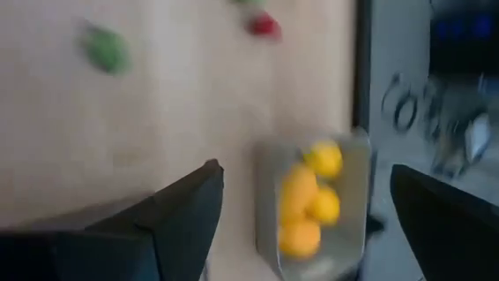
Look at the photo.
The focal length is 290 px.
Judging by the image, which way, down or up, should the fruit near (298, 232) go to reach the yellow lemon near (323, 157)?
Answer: Up
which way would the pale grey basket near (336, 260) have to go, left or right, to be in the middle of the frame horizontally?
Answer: Left
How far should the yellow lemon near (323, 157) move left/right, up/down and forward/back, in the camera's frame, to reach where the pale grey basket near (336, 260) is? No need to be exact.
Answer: 2 centimetres to the right; 15 centimetres down; 3 centimetres forward
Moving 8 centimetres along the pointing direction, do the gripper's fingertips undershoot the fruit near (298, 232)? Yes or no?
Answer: Yes
